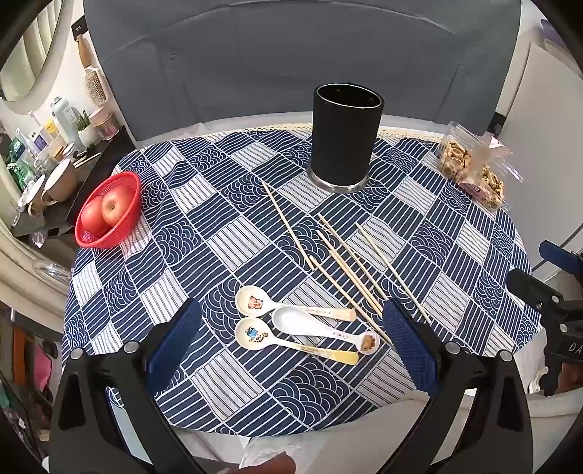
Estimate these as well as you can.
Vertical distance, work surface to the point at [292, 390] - 0.0 cm
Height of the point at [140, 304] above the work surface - 0.0 cm
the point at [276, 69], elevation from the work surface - 13.4 cm
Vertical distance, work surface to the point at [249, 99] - 5.6 cm
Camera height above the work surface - 28.9 cm
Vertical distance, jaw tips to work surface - 15.9 cm
